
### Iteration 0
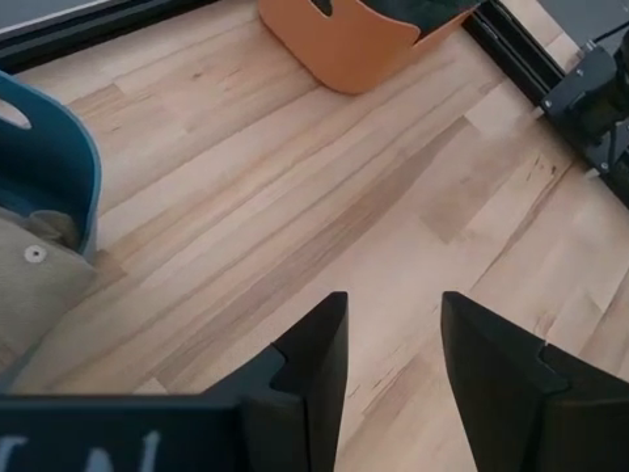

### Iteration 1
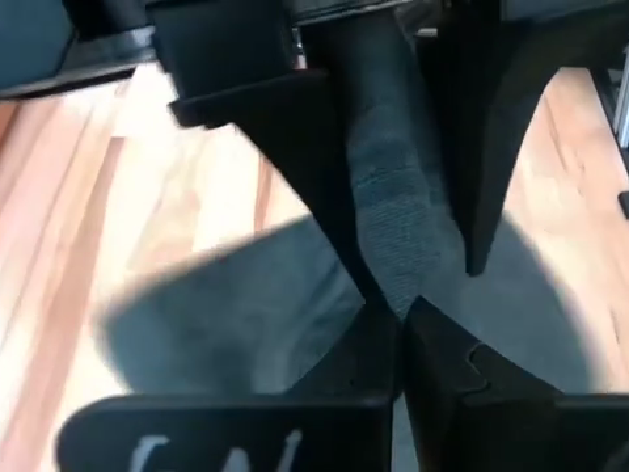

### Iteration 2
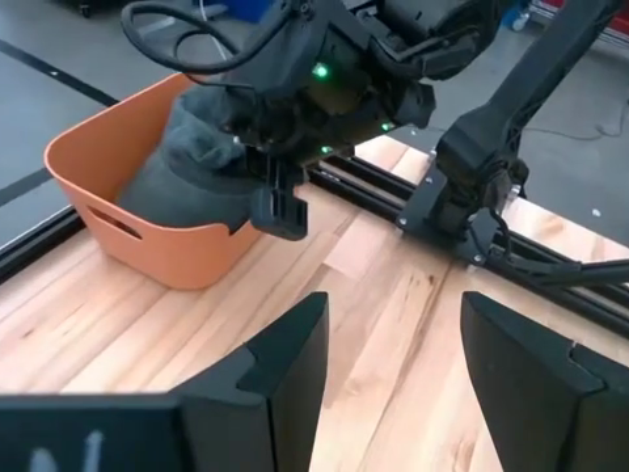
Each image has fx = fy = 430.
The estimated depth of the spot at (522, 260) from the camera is 52.7 centimetres.
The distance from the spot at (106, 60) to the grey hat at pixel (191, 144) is 231.7 centimetres.
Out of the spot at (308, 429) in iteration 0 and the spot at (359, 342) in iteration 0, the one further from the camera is the spot at (359, 342) in iteration 0.
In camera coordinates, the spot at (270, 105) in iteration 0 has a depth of 41.6 centimetres.
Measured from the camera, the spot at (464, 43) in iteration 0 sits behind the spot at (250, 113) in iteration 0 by 13.1 centimetres.
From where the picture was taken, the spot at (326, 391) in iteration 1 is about 6.0 centimetres away.
